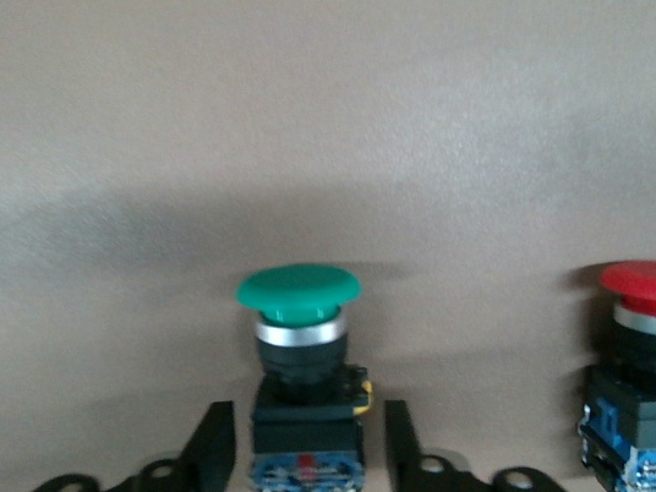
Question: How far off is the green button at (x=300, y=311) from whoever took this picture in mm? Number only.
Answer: 136

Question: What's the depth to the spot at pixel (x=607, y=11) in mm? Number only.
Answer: 156

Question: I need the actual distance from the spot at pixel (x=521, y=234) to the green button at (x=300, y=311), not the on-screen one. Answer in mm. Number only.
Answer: 85

